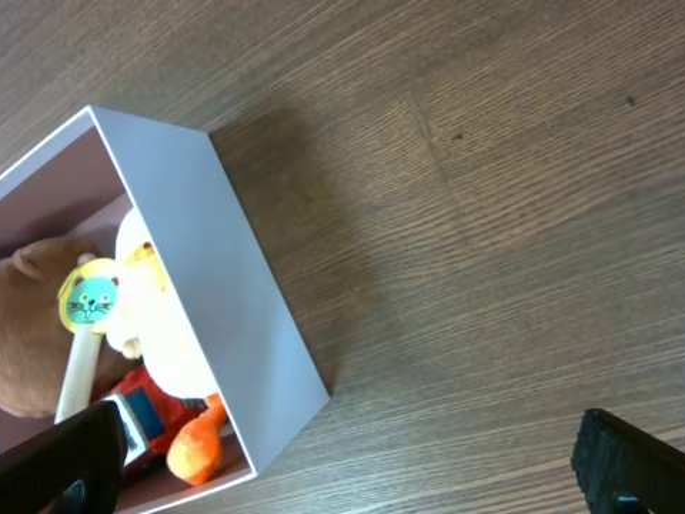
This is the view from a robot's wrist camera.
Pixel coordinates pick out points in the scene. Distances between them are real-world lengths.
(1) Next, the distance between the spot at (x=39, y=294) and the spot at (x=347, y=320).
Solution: Straight-line distance, the spot at (x=39, y=294) to the spot at (x=347, y=320): 19 cm.
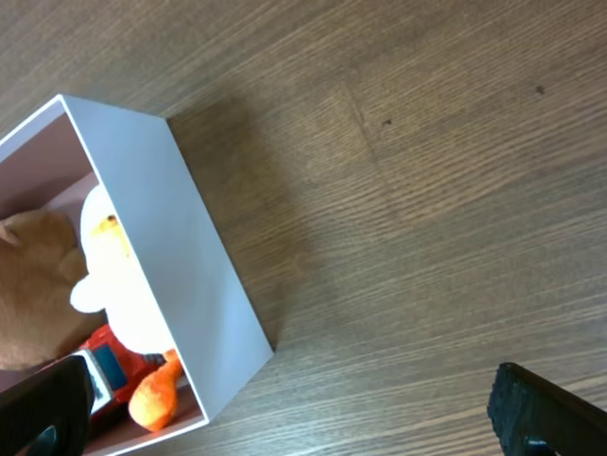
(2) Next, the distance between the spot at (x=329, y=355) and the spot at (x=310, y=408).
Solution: Straight-line distance, the spot at (x=329, y=355) to the spot at (x=310, y=408): 4 cm.
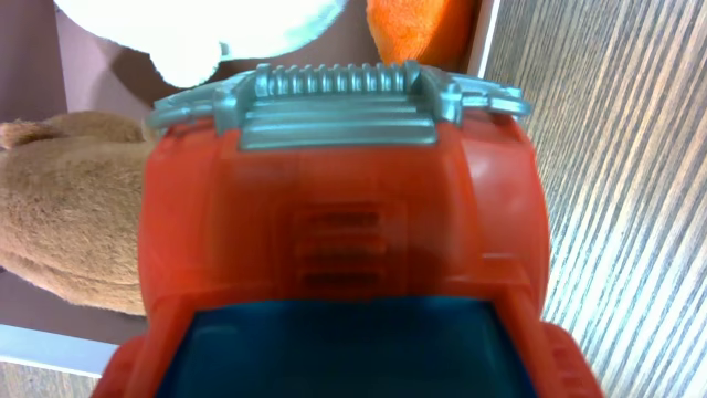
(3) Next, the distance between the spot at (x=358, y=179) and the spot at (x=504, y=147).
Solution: Straight-line distance, the spot at (x=358, y=179) to the spot at (x=504, y=147): 3 cm.
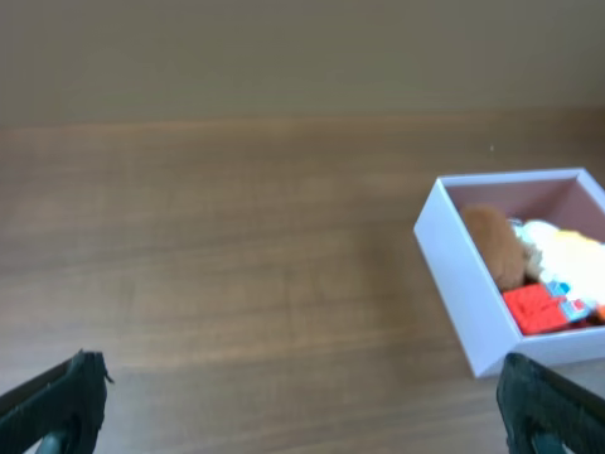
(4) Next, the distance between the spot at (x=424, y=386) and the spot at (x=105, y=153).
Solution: Straight-line distance, the spot at (x=424, y=386) to the spot at (x=105, y=153): 50 cm.
